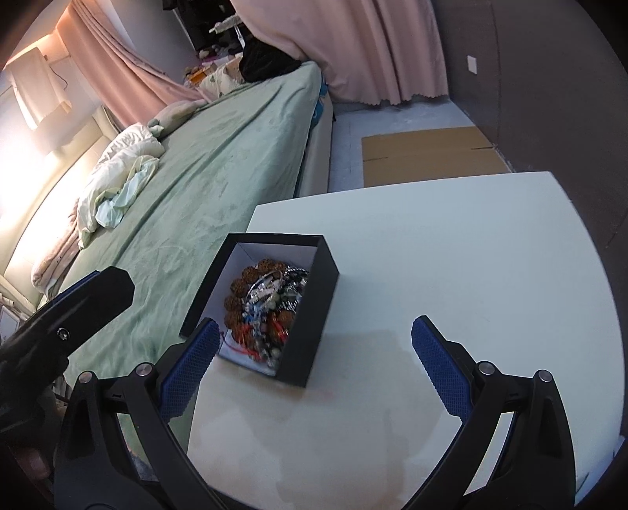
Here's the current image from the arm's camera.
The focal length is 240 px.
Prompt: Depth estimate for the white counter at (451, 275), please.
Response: Approximately 0.196m.

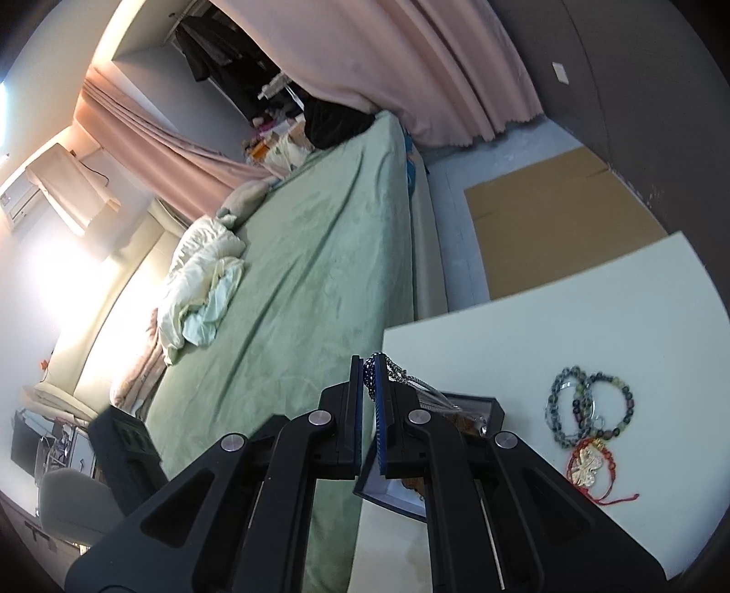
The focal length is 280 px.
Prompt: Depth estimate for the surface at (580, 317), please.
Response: Approximately 0.234m.

